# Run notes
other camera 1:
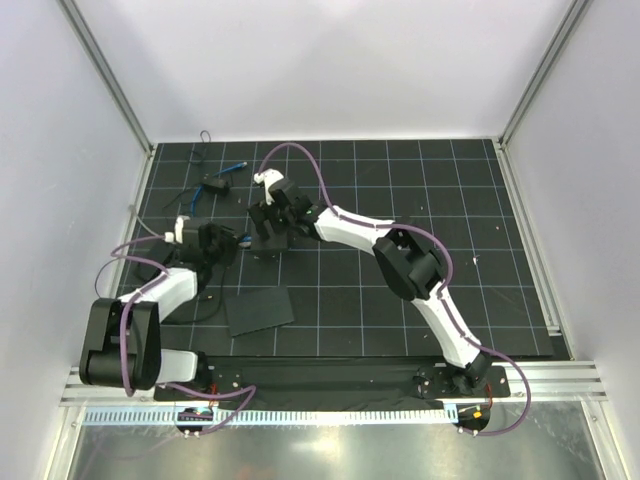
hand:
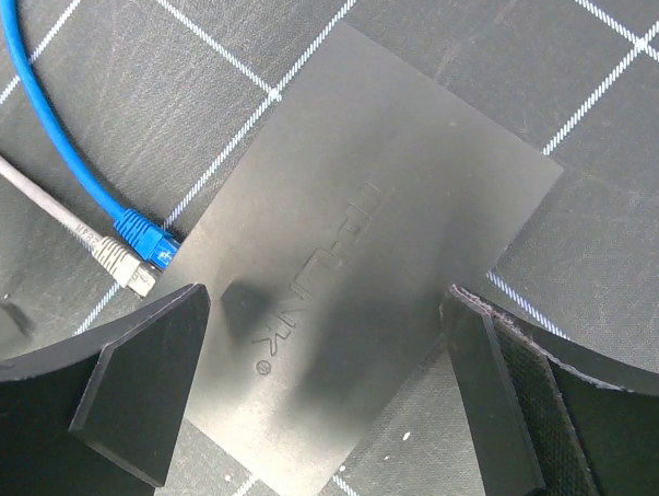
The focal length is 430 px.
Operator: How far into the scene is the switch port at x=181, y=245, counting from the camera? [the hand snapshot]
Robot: Roughly 166 millimeters
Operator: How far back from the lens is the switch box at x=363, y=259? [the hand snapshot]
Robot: Roughly 156 millimeters
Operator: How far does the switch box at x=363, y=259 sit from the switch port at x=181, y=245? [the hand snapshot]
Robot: Roughly 71 millimeters
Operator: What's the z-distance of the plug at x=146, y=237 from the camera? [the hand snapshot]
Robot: Roughly 177 millimeters
